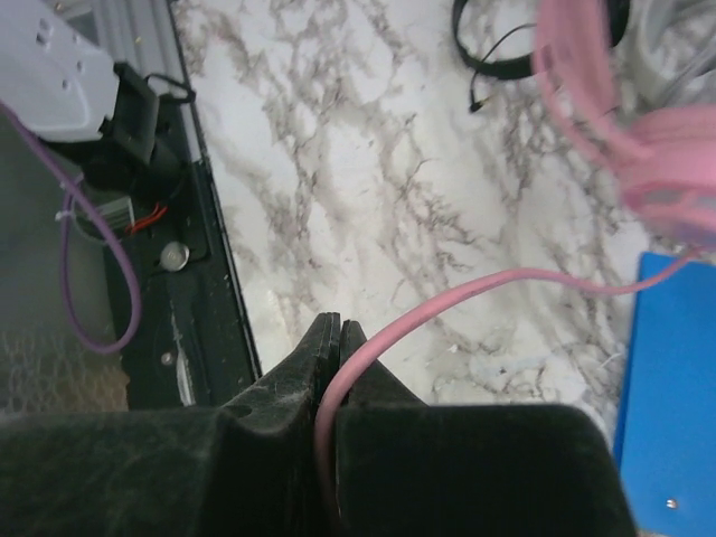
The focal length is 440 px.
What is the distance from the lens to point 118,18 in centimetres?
52.2

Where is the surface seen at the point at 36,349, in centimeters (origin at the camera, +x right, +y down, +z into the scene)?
(-33.1, 7.9, 44.1)

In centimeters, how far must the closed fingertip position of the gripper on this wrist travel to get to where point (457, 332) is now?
27.2

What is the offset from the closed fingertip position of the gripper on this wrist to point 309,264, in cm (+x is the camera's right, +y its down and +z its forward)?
(-4.5, -2.6, 28.2)

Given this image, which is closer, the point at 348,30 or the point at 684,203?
the point at 684,203

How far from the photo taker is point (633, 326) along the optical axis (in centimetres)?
38.2

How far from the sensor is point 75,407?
42.4cm

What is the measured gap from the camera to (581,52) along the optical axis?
23.1 centimetres

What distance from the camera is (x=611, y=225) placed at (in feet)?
1.334

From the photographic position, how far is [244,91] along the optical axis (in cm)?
48.2

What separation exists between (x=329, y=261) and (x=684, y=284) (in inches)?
12.64

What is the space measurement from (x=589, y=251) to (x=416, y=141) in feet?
0.644

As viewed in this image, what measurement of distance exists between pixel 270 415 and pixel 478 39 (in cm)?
49.6

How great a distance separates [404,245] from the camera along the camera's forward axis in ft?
1.393

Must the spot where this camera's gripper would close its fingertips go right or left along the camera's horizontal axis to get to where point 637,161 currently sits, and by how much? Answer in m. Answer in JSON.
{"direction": "right", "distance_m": 0.151}

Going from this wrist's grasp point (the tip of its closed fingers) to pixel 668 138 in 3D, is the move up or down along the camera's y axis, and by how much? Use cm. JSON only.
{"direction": "up", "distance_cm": 8.9}

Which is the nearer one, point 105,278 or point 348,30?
point 105,278

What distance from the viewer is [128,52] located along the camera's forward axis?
1.673 feet

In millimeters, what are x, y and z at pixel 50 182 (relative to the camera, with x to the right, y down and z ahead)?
(-346, -99, 482)

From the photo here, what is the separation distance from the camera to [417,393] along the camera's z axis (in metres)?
0.394

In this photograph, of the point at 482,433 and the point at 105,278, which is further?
the point at 105,278

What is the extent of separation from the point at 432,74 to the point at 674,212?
0.309 m

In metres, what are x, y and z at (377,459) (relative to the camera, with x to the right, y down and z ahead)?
(0.001, 0.013, 0.031)

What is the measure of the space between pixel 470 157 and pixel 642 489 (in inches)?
12.68

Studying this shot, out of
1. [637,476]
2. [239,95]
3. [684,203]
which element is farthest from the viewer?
[239,95]

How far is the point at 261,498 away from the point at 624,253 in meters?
0.436

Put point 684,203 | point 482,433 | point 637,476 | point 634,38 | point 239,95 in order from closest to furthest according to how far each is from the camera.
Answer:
point 482,433 → point 684,203 → point 637,476 → point 634,38 → point 239,95
